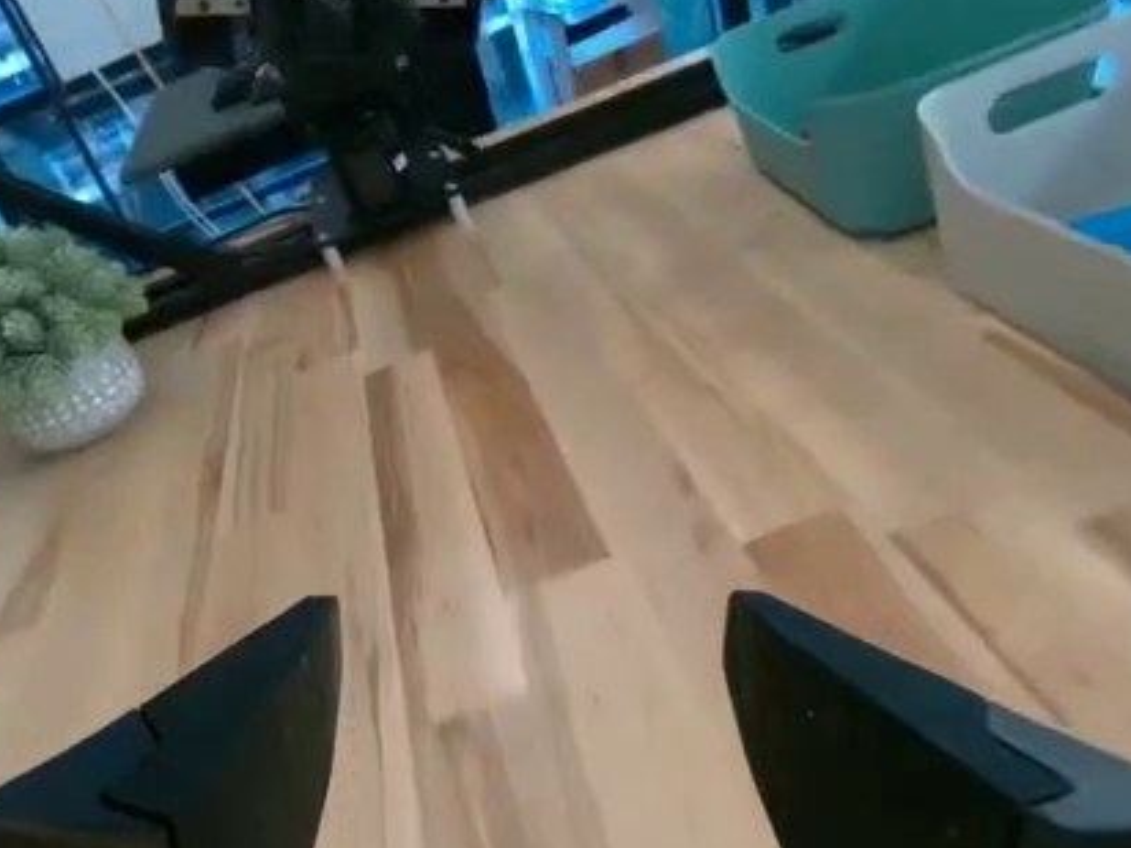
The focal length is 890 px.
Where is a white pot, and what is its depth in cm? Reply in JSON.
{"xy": [78, 415], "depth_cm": 56.3}
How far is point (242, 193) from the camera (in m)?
1.04
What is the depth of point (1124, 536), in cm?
27.5
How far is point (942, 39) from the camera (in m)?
0.56
